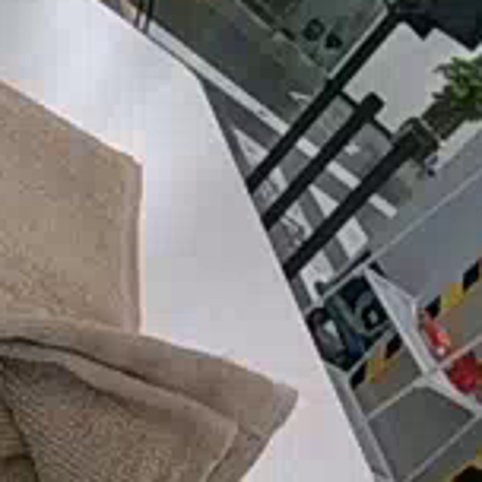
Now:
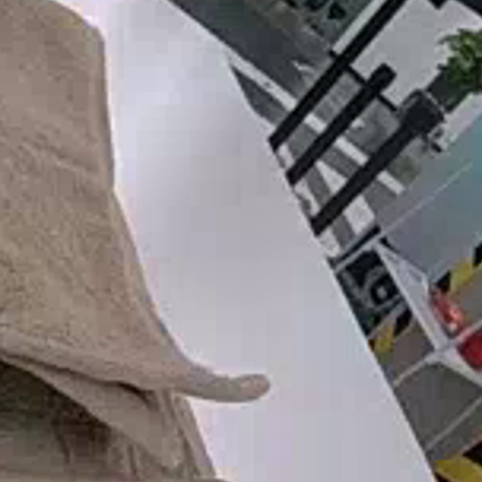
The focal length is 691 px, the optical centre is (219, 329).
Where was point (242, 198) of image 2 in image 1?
[205, 225]
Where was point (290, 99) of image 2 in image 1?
[282, 125]
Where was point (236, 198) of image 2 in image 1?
[198, 225]
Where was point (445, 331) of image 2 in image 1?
[433, 355]
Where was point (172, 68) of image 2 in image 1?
[144, 99]
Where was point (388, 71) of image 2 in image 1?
[376, 100]
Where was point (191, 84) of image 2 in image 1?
[163, 114]
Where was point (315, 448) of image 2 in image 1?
[255, 468]
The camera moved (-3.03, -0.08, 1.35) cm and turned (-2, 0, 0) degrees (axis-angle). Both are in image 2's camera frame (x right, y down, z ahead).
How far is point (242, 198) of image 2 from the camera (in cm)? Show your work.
In image 1: (205, 225)
Lens distortion: small
Corrected for the turn = (205, 225) rotated by (2, 0, 0) degrees = (205, 200)
Parallax in x = 205 − 242 = -37 px
Pixels from centre = 205 − 219 = -14 px
Depth = (focal length × move right − pixels from centre × move ahead) / parallax = (691 × (-3.03) − (-14) × 1.35) / (-37) = (-2093.73 − (-18.9)) / (-37) = -2074.83 / (-37) = 56.1 cm
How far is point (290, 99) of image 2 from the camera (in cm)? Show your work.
In image 1: (282, 125)
Lens distortion: small
Corrected for the turn = (282, 125) rotated by (2, 0, 0) degrees = (283, 98)
Parallax in x = 283 − 290 = -7 px, too small to triangulate
Depth ≈ 626.1 cm
